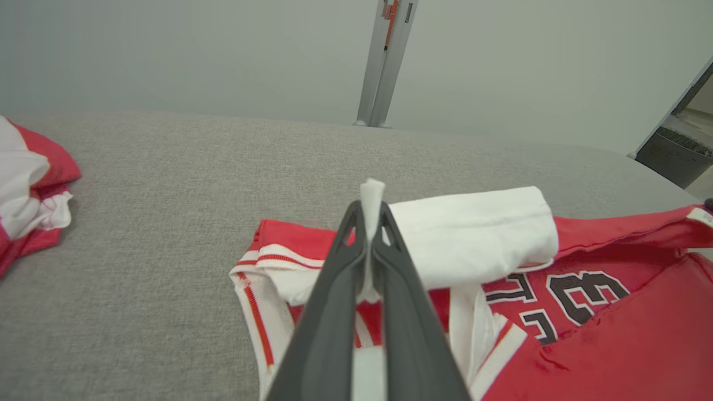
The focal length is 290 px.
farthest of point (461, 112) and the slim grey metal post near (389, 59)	point (461, 112)
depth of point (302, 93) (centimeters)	62.3
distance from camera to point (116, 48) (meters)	0.501
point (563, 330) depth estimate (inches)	7.3
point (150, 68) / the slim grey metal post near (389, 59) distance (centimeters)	48.1
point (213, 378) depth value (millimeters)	136
